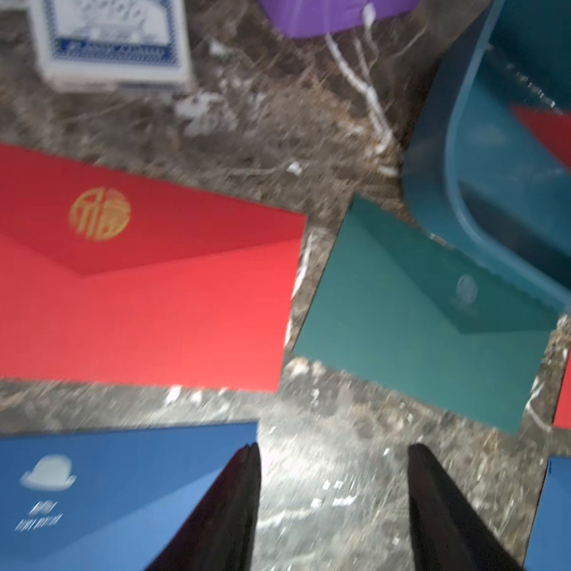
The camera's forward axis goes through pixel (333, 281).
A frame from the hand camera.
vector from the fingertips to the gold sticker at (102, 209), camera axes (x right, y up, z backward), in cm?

-12.0, 8.5, -7.7

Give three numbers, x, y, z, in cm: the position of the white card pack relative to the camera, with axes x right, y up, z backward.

-10.7, 10.5, -15.4

